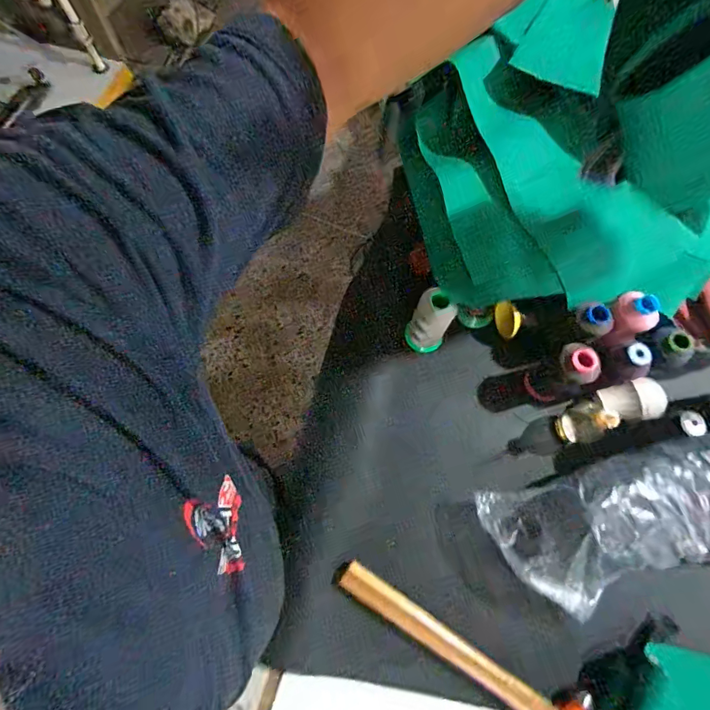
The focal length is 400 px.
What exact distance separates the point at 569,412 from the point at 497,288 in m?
0.21

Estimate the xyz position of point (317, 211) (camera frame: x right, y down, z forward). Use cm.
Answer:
(-5.4, -20.4, 57.0)

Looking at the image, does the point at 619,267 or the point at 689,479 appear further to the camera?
the point at 619,267

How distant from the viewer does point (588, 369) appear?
51.5 cm

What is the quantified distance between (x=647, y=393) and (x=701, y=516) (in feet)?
0.53

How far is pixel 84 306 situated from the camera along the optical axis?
16.52 inches

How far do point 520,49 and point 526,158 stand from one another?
14.4 centimetres

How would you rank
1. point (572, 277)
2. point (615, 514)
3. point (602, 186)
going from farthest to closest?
point (572, 277), point (602, 186), point (615, 514)

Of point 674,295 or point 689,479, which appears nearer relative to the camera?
point 689,479

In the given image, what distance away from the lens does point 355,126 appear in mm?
514

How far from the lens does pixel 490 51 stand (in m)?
0.56

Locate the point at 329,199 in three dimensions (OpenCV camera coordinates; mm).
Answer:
(-36, -221, 569)

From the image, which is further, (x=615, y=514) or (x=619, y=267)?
(x=619, y=267)

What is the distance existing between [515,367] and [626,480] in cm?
21.2

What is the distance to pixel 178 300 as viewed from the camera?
43.5 cm

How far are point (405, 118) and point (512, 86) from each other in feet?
0.54

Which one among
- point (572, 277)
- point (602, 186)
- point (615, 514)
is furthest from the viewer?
point (572, 277)

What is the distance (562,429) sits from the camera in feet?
1.96

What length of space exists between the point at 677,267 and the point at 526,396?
27.0cm

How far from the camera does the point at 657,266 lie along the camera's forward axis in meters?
0.56

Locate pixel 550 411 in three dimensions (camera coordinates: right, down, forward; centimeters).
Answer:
(30.0, 8.6, 61.7)

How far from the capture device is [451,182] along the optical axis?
57.8 centimetres

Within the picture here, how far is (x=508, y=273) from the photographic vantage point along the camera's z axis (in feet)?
1.99
